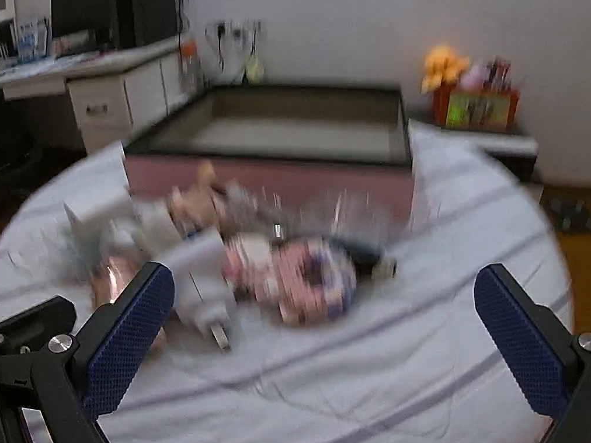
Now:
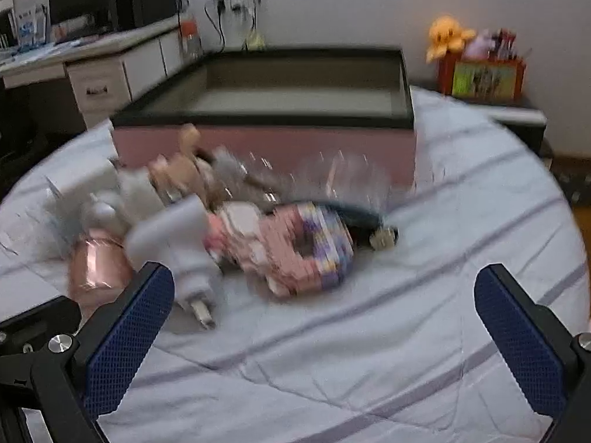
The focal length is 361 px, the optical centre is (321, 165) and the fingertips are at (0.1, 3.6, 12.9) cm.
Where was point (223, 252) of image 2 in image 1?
[238, 281]
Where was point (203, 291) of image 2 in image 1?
[221, 317]
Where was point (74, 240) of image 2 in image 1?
[94, 267]
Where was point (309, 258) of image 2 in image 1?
[318, 288]
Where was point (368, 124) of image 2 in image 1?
[369, 163]
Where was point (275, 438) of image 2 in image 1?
out of view
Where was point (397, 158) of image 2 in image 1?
[396, 197]
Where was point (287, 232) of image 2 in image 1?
[297, 264]
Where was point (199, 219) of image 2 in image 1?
[217, 252]
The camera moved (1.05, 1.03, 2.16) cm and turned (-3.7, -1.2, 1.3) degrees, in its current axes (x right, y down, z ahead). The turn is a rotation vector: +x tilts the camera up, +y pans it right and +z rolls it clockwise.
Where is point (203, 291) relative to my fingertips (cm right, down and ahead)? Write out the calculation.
Same point in image 1: (221, 317)
Lens distortion: significant, but it mostly cancels in the depth
With the camera's turn undone = (221, 317) rotated by (3.7, 1.2, -1.3) degrees = (235, 292)
Shift in x = 235 - 203 = 32 px
Pixels from centre = 235 - 321 = -86 px
Depth = (focal length * move right - pixels from centre * move ahead) / shift = (361 * 1.05 - (-86) * 2.16) / 32 = (379.05 - (-185.76)) / 32 = 564.81 / 32 = 17.7 cm
Right of the camera ~ -6.3 cm
Down from the camera ~ 6.8 cm
Offset = (right, down, depth) - fingertips = (-6.3, 6.8, 17.7) - (0.1, 3.6, 12.9) = (-6.4, 3.2, 4.8) cm
Would the fingertips close on that exact spot? no
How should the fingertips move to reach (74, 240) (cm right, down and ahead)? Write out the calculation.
Same point in image 1: (94, 267)
Lens distortion: too large to triangulate
Depth by eye ~ 21.4 cm
Right of the camera ~ -18.0 cm
Down from the camera ~ 5.5 cm
Offset = (right, down, depth) - fingertips = (-18.0, 5.5, 21.4) - (0.1, 3.6, 12.9) = (-18.1, 1.9, 8.5) cm
Would the fingertips close on that exact spot? no
